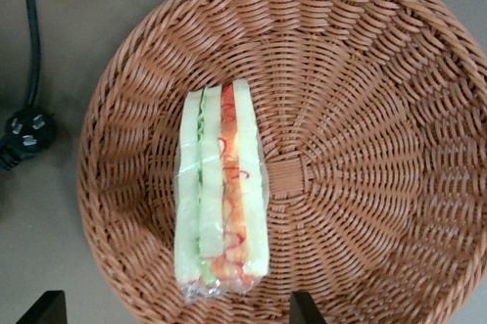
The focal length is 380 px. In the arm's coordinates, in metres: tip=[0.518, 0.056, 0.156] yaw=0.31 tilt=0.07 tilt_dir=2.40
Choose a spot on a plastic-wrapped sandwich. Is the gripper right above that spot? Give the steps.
Plastic-wrapped sandwich: at (220, 239)
Going straight down, the gripper lands at: (186, 273)
Gap right in the image ~ 0.018 m
Gap up in the image ~ 0.015 m
Image right, in the arm's axes = (cos(yaw), sin(yaw)) = (cos(0.31), sin(0.31)) = (0.952, 0.305)
Image up, in the arm's axes = (-sin(yaw), cos(yaw)) = (-0.305, 0.952)
Move = gap right * image right + gap up * image up = 0.018 * (0.952, 0.305) + 0.015 * (-0.305, 0.952) = (0.013, 0.020) m
New position = tip + move = (0.518, 0.056) + (0.013, 0.020) = (0.531, 0.076) m
Length of the move = sqrt(0.013**2 + 0.020**2) = 0.024 m
Lined up (within 0.02 m)? 0.024 >= 0.02, so no
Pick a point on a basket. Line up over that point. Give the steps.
Basket: at (384, 118)
Going straight down, the gripper lands at: (186, 273)
Gap right in the image ~ 0.142 m
Gap up in the image ~ 0.079 m
Image right, in the arm's axes = (cos(yaw), sin(yaw)) = (cos(0.31), sin(0.31)) = (0.952, 0.305)
Image up, in the arm's axes = (-sin(yaw), cos(yaw)) = (-0.305, 0.952)
Move = gap right * image right + gap up * image up = 0.142 * (0.952, 0.305) + 0.079 * (-0.305, 0.952) = (0.111, 0.119) m
New position = tip + move = (0.518, 0.056) + (0.111, 0.119) = (0.629, 0.175) m
Length of the move = sqrt(0.111**2 + 0.119**2) = 0.163 m
Lined up before the move (within 0.02 m)? 0.163 >= 0.02, so no
